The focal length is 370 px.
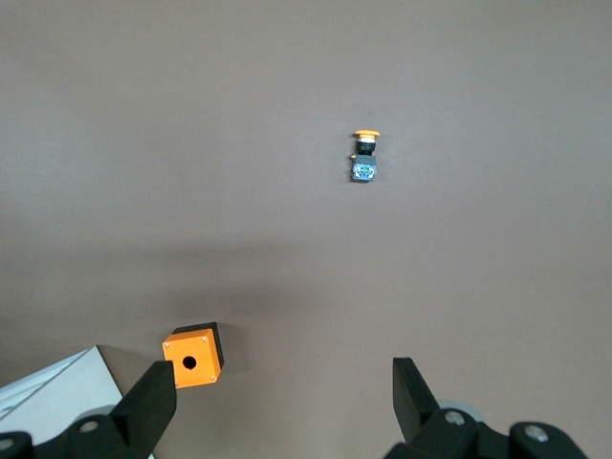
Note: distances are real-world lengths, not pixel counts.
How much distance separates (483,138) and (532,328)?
13.29 inches

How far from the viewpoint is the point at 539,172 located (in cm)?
60.3

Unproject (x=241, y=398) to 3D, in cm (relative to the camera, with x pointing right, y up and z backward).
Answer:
(-11.7, -29.3, -64.5)

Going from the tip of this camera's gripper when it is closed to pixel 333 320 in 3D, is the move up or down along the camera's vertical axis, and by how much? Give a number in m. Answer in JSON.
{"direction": "down", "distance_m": 0.093}

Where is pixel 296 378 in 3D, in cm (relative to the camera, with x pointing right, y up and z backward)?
(-2.0, -25.6, -64.1)

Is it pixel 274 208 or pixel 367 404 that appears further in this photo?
pixel 367 404

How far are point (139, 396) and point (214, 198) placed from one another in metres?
0.504

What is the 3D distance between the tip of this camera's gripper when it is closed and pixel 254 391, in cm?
53.4

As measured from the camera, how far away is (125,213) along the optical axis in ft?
1.985

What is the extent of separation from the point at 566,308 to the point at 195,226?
646 mm

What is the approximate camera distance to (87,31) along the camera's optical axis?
57.1 centimetres

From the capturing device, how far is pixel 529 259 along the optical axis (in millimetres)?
620

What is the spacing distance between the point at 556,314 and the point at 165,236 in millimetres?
676

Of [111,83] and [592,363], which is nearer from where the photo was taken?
[111,83]

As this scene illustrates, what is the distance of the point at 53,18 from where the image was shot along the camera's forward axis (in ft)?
1.864

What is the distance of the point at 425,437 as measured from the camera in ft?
0.325

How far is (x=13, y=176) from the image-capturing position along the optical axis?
1.953 feet

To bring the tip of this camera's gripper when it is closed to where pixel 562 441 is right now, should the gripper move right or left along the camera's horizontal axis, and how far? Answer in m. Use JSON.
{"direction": "right", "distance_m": 0.075}

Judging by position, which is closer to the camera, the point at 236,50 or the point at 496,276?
the point at 236,50

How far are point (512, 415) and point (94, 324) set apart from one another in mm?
748

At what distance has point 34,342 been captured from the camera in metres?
0.628

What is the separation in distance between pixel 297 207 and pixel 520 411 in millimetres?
537

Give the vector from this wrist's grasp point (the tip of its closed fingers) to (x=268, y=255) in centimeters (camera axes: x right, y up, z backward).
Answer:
(-5.5, 1.9, -45.2)

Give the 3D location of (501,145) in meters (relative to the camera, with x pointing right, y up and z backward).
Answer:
(0.314, 0.139, -0.598)

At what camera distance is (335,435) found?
0.655 metres
